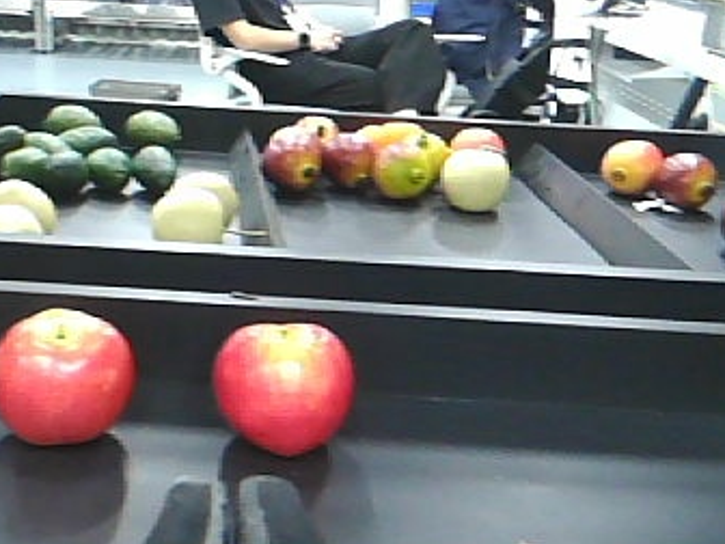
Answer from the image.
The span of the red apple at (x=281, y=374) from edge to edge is 10 cm.
